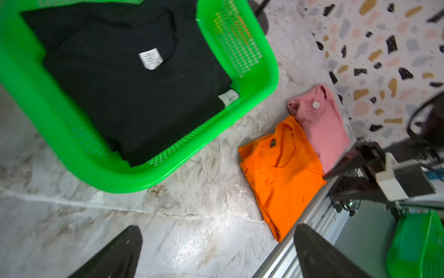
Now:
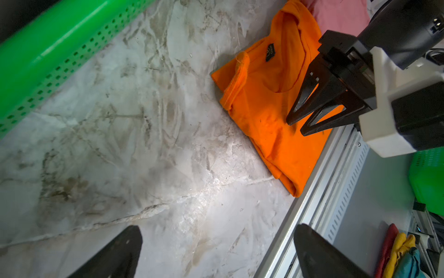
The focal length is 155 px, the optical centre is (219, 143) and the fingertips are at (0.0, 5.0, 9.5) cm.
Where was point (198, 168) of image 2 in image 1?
[220, 200]
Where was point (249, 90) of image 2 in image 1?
[258, 161]
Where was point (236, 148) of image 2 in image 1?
[243, 194]
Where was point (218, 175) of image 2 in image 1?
[230, 208]
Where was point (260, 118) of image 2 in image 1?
[261, 179]
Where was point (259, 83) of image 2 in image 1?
[264, 159]
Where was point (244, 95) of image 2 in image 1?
[255, 164]
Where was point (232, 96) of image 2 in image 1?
[248, 163]
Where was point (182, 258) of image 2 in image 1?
[198, 255]
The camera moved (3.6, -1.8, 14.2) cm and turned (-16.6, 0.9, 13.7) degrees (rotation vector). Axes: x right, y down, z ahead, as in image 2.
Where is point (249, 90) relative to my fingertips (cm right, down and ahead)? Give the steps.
Same point in image 1: (258, 161)
Lens distortion: small, but non-square pixels can throw off triangulation
Depth by eye ≈ 21.2 cm
Right of the camera ≈ 4.1 cm
Down from the camera ≈ -6.8 cm
From the fingertips = (right, down, depth) - fingertips = (4.1, -6.8, 21.2) - (0.0, 5.0, 9.5) = (4.1, -11.8, 11.7) cm
Between the fingers? no
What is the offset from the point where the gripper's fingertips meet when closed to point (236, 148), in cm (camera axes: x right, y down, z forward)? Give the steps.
Same point in image 1: (243, 194)
Lens distortion: small
Corrected for the turn = (243, 194) rotated by (16.6, -0.9, -13.7) degrees = (245, 141)
Disparity in x = 245 - 236 = 9 px, too small to triangulate
Depth by eye ≈ 21.7 cm
Right of the camera = (x - centre x) × depth / focal length = (236 - 219) × 21.7 / 155 = 2.4 cm
Down from the camera = (y - centre y) × depth / focal length = (148 - 143) × 21.7 / 155 = 0.7 cm
From the fingertips = (right, down, depth) - fingertips = (2.4, 0.7, 21.7) - (0.0, 5.0, 9.5) = (2.4, -4.3, 12.2) cm
Between the fingers? no
